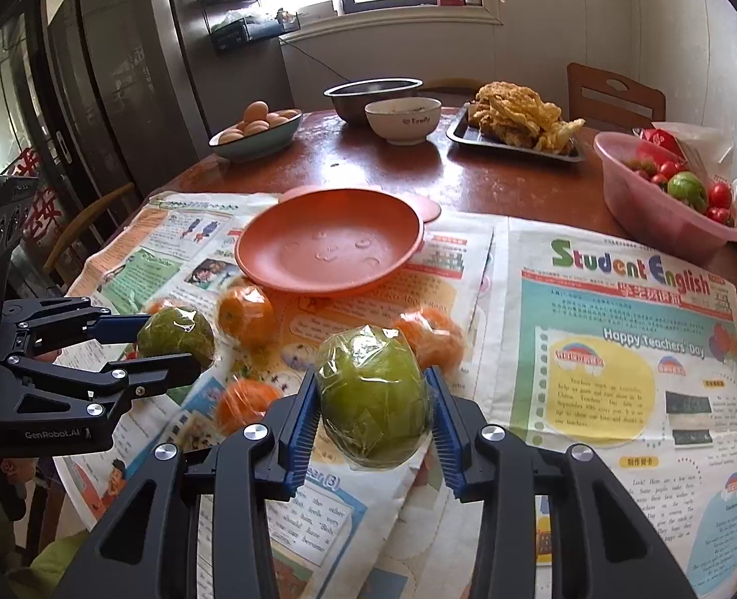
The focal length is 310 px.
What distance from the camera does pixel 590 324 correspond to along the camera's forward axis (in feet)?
0.565

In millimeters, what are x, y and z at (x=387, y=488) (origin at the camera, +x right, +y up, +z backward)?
(9, -92, -130)

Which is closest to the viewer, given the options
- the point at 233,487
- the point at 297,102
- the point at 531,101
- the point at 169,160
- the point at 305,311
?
the point at 233,487

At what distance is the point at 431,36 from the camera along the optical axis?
2.769ft

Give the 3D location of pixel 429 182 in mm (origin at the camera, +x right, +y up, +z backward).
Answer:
(68, 131, -326)

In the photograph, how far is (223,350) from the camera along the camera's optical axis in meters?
0.203

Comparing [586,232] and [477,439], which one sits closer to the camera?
[477,439]

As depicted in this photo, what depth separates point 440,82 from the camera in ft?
3.195

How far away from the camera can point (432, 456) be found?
0.459ft

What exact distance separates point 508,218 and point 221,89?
3.289 ft

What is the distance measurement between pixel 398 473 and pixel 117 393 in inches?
5.40

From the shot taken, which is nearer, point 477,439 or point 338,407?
point 477,439

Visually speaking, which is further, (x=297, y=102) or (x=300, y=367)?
(x=297, y=102)

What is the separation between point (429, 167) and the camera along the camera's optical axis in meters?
0.352

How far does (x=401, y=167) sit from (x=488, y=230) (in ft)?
0.544

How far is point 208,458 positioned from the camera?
6.9 centimetres

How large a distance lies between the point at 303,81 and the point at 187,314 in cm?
133.9

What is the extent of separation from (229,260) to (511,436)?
0.901 feet

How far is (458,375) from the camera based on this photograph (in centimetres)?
16.9

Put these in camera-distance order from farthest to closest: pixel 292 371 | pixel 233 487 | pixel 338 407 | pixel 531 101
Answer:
pixel 531 101 → pixel 292 371 → pixel 338 407 → pixel 233 487

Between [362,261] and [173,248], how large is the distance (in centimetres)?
24.3

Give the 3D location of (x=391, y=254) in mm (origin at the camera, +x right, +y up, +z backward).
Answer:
(18, 35, -237)

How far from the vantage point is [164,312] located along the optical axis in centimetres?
14.9
